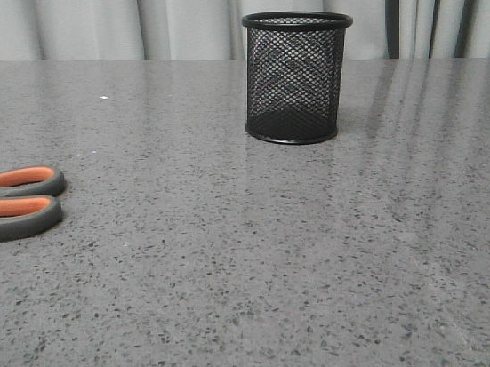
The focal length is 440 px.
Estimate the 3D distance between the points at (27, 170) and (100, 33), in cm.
41.9
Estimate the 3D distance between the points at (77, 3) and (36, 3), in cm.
6.2
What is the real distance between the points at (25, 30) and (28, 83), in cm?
8.0
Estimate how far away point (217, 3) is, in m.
0.650
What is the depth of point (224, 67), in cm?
68.8
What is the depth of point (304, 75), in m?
0.334
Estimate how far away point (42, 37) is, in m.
0.699
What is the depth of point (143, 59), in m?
0.682
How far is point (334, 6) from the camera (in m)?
0.697
